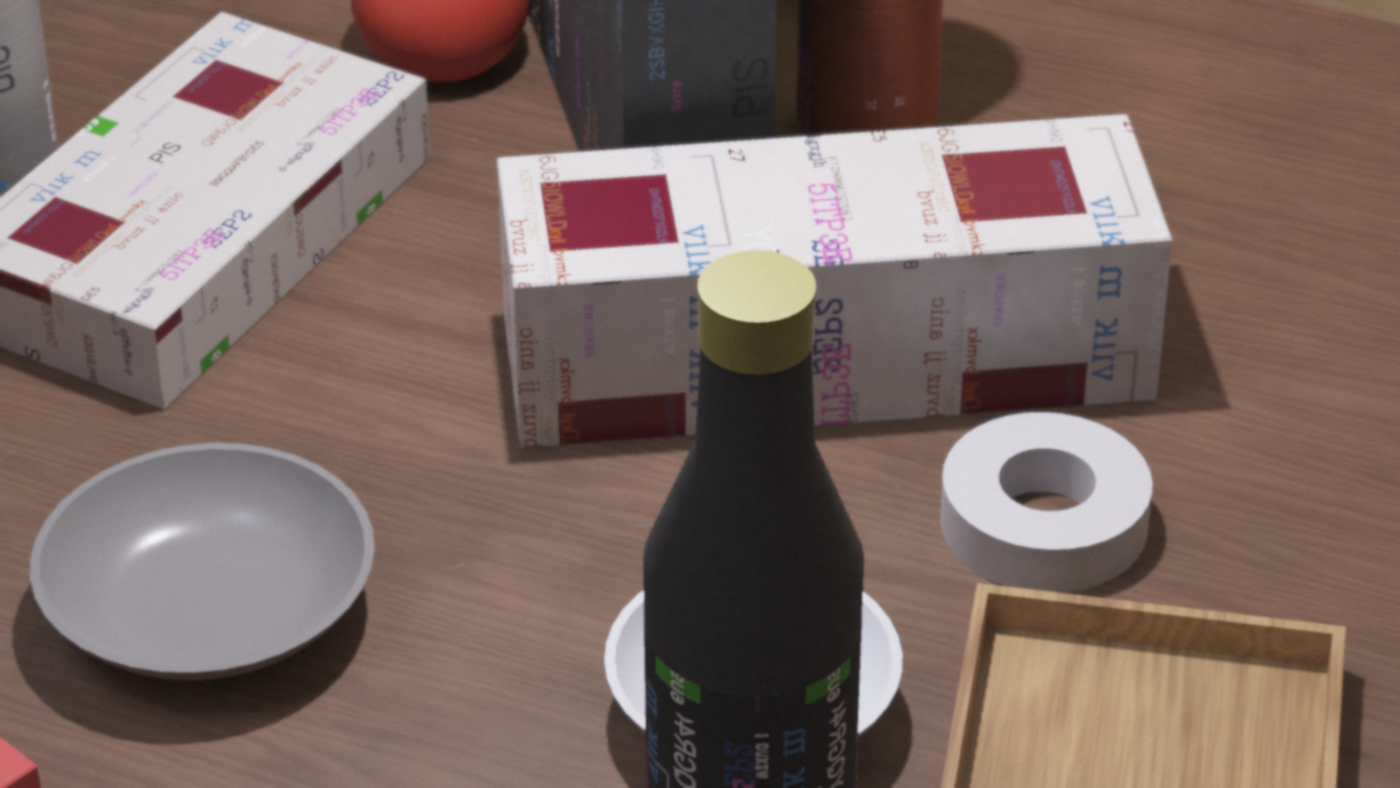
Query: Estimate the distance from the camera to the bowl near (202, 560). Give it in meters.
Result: 1.20 m
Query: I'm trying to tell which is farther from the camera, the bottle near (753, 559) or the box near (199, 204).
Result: the box
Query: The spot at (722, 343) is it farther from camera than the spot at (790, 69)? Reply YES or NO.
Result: NO
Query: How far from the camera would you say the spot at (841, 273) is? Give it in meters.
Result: 1.22 m
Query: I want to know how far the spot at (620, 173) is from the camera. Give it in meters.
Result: 1.25 m
